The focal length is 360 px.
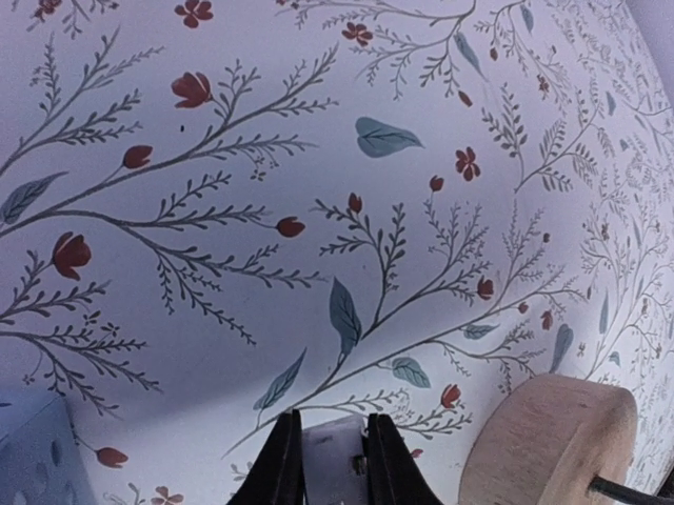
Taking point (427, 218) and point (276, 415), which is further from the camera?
point (427, 218)

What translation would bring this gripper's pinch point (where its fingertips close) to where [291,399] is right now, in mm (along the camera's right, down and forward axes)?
(-16, 4, 31)

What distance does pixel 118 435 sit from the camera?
101mm

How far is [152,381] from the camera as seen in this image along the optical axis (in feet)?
0.353

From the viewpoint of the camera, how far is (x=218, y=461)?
0.112m

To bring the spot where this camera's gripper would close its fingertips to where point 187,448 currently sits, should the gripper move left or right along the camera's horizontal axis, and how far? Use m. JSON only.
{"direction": "left", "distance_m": 0.053}

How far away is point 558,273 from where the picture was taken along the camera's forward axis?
0.602ft

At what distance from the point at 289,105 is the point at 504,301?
5.36 inches

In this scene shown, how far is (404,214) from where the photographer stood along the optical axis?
14.7cm

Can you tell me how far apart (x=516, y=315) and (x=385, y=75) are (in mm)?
135

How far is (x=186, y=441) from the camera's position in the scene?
4.31 inches

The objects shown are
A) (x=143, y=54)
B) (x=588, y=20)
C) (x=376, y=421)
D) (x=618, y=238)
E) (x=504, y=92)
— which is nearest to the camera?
(x=376, y=421)

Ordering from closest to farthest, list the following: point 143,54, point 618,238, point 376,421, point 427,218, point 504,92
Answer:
point 376,421, point 143,54, point 427,218, point 504,92, point 618,238

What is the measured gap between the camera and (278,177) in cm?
12.9

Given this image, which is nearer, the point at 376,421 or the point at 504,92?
the point at 376,421

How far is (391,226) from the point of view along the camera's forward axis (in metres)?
0.144

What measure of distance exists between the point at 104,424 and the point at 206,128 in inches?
4.50

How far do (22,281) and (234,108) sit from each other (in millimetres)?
102

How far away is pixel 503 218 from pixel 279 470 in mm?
155

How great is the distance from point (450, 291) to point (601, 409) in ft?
0.313

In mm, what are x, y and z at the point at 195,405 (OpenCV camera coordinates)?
(-49, 56, 112)

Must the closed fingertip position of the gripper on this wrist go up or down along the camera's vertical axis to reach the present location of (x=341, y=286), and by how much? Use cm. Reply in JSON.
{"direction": "up", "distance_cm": 3.7}

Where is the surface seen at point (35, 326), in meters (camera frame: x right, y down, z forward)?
(-0.104, 0.028, 0.094)

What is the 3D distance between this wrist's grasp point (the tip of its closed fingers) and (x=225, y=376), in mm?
45

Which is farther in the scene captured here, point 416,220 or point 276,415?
point 416,220

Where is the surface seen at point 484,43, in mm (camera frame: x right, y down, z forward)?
(91, -122, 178)

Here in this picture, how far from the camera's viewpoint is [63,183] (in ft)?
0.331
